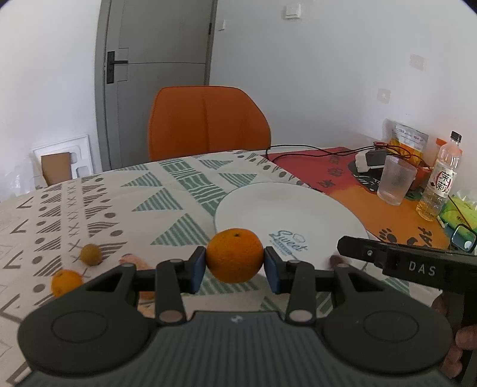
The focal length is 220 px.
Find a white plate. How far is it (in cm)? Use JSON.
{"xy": [303, 223], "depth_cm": 32.0}
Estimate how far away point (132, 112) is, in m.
1.39
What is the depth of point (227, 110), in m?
0.80
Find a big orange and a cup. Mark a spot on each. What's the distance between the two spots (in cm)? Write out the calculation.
Big orange: at (234, 255), depth ≈ 12.6 cm
Cup: at (398, 176), depth ≈ 40.1 cm
Difference across the image ≈ 37.5 cm
Depth difference = 40.1 - 12.6 = 27.5 cm
Total distance = √(difference across the image² + depth difference²) = √(37.5² + 27.5²) = 46.5 cm
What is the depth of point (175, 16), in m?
1.16
